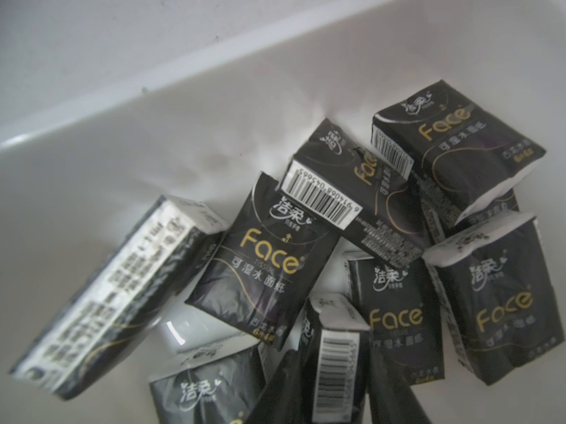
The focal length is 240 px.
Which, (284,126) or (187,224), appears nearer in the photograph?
(187,224)

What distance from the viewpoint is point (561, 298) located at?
94mm

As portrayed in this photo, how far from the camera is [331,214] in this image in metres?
0.104

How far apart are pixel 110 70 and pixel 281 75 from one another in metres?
0.083

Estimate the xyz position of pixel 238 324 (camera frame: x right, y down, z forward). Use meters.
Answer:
(-0.018, 0.045, 0.104)

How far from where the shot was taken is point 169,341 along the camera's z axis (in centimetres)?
12.6

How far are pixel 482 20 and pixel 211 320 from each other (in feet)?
0.574

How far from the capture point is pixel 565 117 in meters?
0.081

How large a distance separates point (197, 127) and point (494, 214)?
14.5 centimetres

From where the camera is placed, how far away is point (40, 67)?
5.20 inches

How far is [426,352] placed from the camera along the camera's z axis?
10.4 centimetres

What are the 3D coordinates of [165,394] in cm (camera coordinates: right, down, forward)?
(-4.9, 7.2, 10.6)

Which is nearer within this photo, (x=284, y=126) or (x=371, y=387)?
(x=371, y=387)

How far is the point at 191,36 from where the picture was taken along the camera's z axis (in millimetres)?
133

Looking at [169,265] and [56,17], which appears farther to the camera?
[56,17]

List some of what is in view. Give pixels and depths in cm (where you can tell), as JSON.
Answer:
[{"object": "storage box", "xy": [111, 147]}, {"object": "pocket tissues", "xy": [269, 256], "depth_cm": 10.6}]

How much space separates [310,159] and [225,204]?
0.161ft

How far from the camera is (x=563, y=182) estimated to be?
88mm
